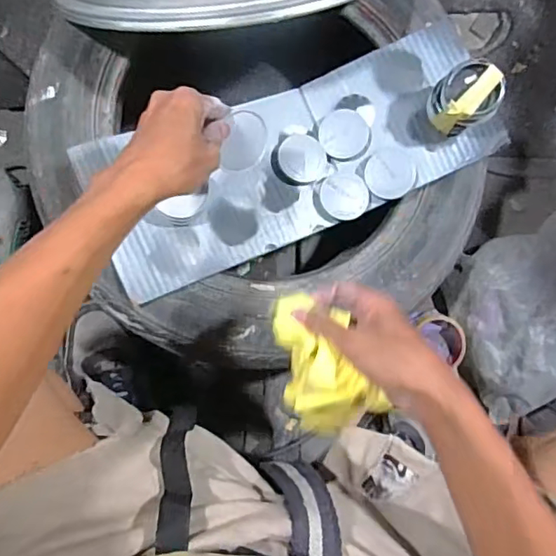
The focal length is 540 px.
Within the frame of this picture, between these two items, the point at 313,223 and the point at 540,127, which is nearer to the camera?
the point at 313,223

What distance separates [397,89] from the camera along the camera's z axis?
25.37 inches

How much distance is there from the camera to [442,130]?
2.062ft

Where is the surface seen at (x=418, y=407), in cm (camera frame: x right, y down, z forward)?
(10.6, 9.7, 41.3)

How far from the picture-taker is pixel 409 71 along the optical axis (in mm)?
644

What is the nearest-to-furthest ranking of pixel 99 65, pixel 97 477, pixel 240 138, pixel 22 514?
pixel 22 514 < pixel 97 477 < pixel 240 138 < pixel 99 65

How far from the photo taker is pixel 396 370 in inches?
16.35

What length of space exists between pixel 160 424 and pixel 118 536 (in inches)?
4.42

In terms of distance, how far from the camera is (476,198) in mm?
653

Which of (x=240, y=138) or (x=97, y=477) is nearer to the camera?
(x=97, y=477)

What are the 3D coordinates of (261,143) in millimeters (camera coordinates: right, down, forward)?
(-16, -132, 528)

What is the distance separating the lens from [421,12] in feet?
2.13

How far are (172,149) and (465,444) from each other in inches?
11.95

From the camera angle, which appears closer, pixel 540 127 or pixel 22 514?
pixel 22 514

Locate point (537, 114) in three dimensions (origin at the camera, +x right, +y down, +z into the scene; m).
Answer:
(0.409, -0.258, 0.856)

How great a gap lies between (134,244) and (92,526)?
0.921 ft

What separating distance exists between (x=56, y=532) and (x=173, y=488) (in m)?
0.09

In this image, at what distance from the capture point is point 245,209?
61.7 centimetres

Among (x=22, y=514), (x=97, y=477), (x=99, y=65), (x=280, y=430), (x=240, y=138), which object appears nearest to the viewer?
(x=22, y=514)

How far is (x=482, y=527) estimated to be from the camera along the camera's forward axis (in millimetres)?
390

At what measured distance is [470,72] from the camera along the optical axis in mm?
582

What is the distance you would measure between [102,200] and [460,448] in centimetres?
30.6

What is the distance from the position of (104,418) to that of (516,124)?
73.4 cm
